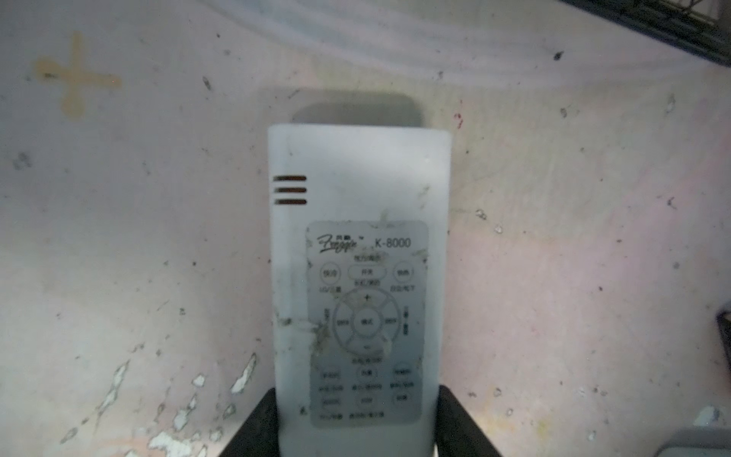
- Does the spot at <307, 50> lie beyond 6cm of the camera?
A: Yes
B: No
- A
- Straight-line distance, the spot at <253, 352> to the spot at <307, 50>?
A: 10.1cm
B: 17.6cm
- A
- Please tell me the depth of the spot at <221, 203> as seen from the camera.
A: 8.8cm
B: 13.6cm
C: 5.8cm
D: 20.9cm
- A
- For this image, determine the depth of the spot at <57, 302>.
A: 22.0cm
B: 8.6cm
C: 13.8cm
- B
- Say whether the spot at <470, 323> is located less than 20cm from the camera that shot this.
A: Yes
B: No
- A
